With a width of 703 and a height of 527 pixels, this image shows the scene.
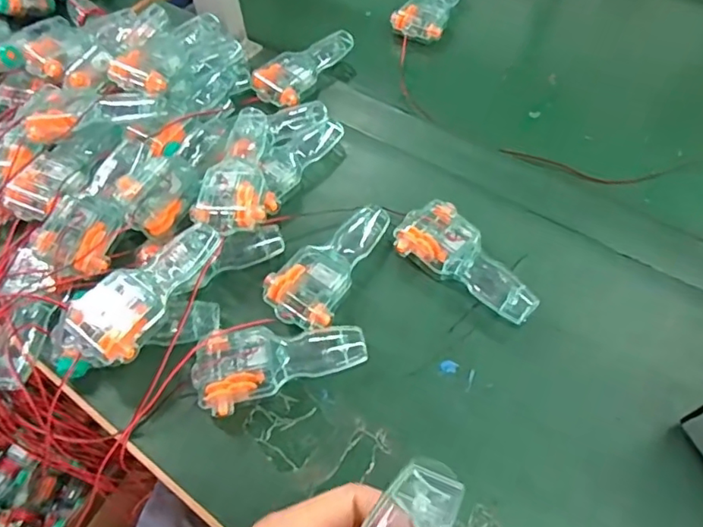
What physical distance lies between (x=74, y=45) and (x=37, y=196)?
0.685ft

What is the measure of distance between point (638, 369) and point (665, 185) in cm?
20.2

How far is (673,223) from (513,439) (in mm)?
258

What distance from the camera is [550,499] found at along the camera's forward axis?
359mm

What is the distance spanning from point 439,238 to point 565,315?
0.377ft

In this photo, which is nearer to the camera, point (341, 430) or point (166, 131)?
point (341, 430)

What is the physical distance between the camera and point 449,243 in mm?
445

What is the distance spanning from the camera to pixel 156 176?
1.436ft

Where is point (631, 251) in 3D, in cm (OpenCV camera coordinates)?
(24.0, -1.1, 47.5)

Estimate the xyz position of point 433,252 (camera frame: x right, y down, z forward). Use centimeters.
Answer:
(6.6, -0.9, 44.5)

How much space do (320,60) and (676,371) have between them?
0.434 m

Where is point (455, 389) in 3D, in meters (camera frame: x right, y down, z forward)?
(0.076, 0.091, 0.406)

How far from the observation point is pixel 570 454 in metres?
0.369

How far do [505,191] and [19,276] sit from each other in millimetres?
428

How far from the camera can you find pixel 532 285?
45.0 centimetres

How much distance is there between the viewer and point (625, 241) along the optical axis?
482 mm

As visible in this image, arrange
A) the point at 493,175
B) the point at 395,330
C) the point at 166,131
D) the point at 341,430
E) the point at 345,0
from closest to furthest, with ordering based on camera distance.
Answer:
the point at 341,430 → the point at 395,330 → the point at 166,131 → the point at 493,175 → the point at 345,0

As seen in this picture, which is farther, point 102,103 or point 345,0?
point 345,0

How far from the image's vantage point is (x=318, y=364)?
1.319ft

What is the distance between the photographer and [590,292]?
1.475ft

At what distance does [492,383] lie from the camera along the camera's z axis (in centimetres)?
40.7

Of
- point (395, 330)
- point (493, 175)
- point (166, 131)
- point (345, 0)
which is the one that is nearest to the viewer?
point (395, 330)

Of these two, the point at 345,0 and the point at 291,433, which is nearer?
the point at 291,433
